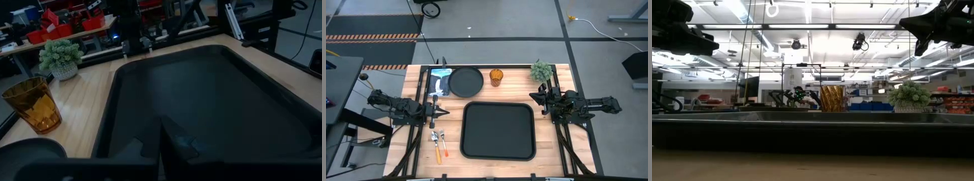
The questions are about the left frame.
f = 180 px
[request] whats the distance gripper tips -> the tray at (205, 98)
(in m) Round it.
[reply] 0.30 m
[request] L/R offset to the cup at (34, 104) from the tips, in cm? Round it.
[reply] 24 cm left
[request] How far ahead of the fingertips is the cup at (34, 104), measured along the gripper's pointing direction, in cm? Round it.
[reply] 25 cm
